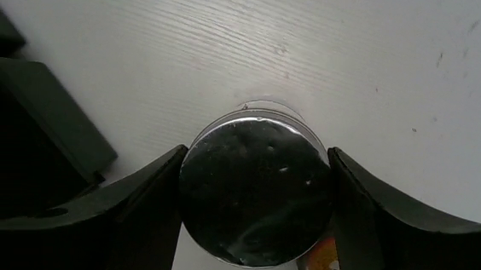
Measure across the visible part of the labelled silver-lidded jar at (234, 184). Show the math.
Real size ≈ 5.5 cm
Opposite edges: (179, 187), (330, 181)
Size in pixels = √((330 - 179)² + (187 - 181)²) = 151 px
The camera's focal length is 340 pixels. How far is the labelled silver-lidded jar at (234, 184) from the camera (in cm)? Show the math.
Distance = focal length × real size / size in pixels = 340 × 5.5 / 151 = 12.4 cm
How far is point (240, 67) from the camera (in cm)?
28.8
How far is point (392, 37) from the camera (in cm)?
29.5
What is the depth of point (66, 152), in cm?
21.0
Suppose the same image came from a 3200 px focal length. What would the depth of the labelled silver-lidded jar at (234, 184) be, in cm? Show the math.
Distance = focal length × real size / size in pixels = 3200 × 5.5 / 151 = 116.6 cm
